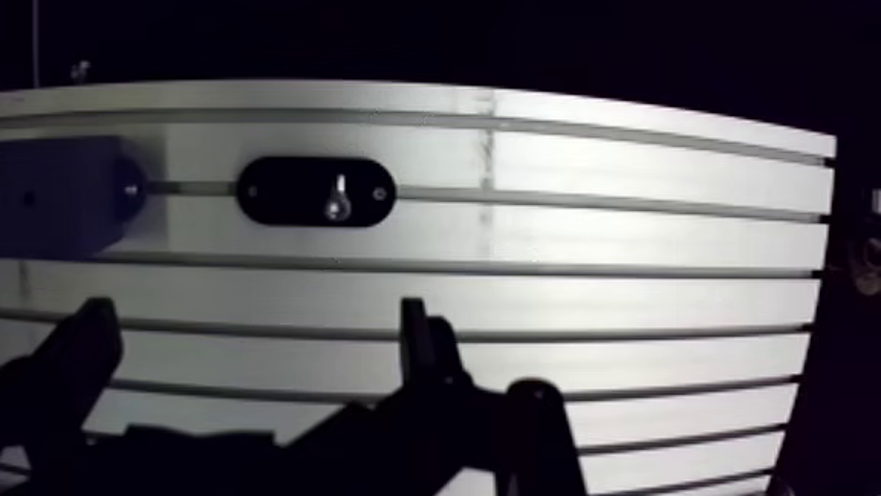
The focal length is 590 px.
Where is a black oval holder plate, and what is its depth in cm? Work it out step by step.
Pixel: (286, 184)
Edge pixels: (236, 190), (395, 194)
Span in pixels = √((395 - 236)² + (194 - 190)²) = 159 px
Actual span ≈ 10.4 cm
Distance = focal length · actual span / span in pixels = 590 · 10.4 / 159 = 38.6 cm
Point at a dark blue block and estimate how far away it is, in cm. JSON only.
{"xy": [65, 184], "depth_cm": 31.7}
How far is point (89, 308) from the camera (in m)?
0.155
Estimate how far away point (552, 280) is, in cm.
40.4
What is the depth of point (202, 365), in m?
0.413
